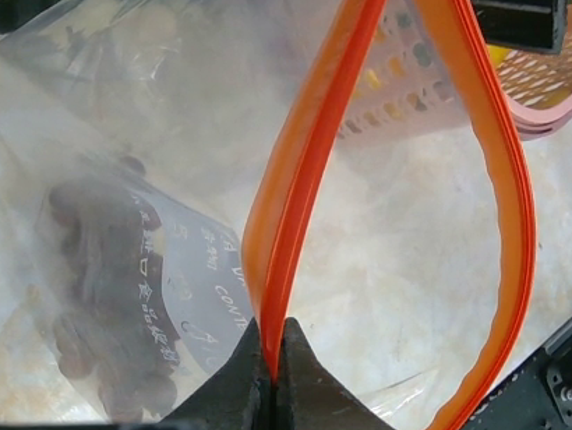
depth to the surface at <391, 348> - 438 mm
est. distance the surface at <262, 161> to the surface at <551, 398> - 369 mm
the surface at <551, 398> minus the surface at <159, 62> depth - 147 mm
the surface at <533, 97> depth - 319 mm
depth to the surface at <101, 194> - 341 mm
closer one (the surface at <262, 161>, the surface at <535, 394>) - the surface at <262, 161>
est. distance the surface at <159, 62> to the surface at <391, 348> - 278 mm
